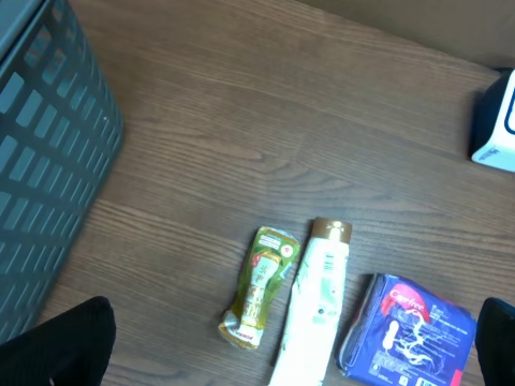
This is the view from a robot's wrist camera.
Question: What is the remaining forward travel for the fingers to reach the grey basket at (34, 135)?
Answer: 18.1cm

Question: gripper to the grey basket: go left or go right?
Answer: left

